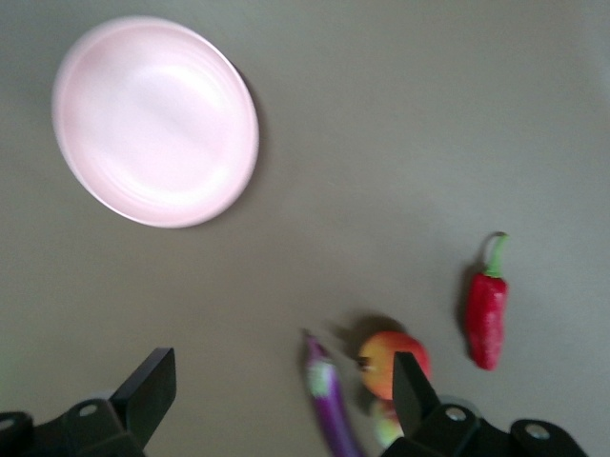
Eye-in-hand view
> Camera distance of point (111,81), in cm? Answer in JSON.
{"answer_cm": 36.7}
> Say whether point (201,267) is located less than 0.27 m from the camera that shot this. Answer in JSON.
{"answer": false}
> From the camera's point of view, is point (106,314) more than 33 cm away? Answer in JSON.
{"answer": true}
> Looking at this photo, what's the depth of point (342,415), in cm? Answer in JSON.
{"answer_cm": 46.2}
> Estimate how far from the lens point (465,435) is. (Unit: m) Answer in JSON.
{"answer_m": 0.095}
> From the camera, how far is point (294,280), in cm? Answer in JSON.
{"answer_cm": 44.3}
